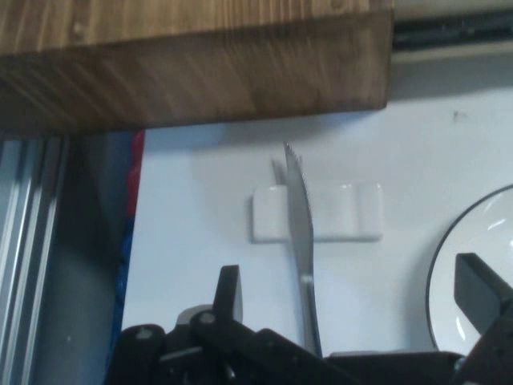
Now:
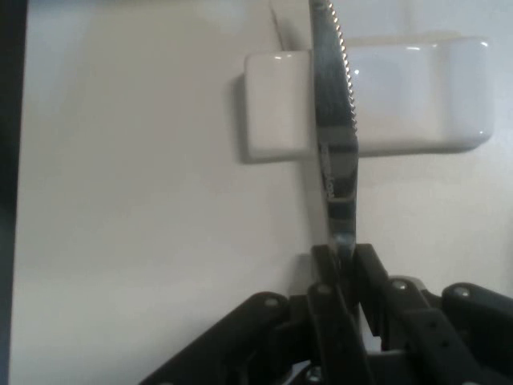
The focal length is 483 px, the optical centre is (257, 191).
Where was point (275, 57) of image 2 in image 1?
[270, 187]
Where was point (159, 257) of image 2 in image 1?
[203, 294]
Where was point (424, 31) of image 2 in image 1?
[354, 174]
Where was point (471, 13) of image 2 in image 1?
[381, 165]
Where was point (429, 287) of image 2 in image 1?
[350, 318]
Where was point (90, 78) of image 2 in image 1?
[174, 193]
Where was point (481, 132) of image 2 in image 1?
[376, 233]
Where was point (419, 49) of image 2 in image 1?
[345, 187]
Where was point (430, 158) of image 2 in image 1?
[354, 245]
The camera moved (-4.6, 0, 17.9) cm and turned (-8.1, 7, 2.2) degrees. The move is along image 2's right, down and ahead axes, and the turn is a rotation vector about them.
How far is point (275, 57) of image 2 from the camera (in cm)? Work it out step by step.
In image 1: (270, 187)
Lens distortion: small
Without the rotation = (270, 187) rotated by (8.1, -7, -2.2) degrees = (209, 119)
Shift in x = 209 - 275 = -66 px
Pixels from centre = 209 - 257 = -48 px
Depth = (focal length · move right - pixels from centre · move ahead) / shift = (483 · (-4.6) - (-48) · 17.9) / (-66) = (-2221.8 - (-859.2)) / (-66) = -1362.6 / (-66) = 20.6 cm
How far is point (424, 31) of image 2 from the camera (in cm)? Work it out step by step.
In image 1: (354, 174)
Lens distortion: small
Without the rotation = (354, 174) rotated by (8.1, -7, -2.2) degrees = (293, 103)
Shift in x = 293 - 424 = -131 px
Pixels from centre = 293 - 257 = 36 px
Depth = (focal length · move right - pixels from centre · move ahead) / shift = (483 · (-4.6) - 36 · 17.9) / (-131) = (-2221.8 - 644.4) / (-131) = -2866.2 / (-131) = 21.9 cm
